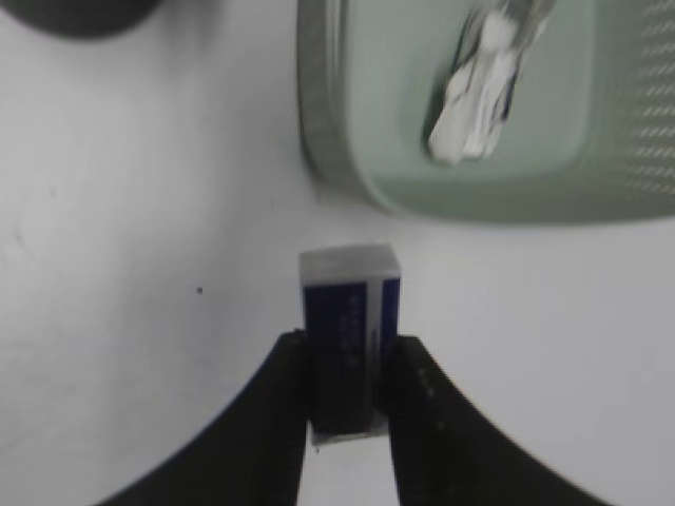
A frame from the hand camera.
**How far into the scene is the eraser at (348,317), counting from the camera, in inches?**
around 4.1 in

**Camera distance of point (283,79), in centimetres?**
around 24.4 cm

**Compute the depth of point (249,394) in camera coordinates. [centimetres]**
around 9.0 cm

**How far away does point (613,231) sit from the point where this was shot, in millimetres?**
around 330 mm

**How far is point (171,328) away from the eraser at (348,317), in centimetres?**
around 16.1 cm

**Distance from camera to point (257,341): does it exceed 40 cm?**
no

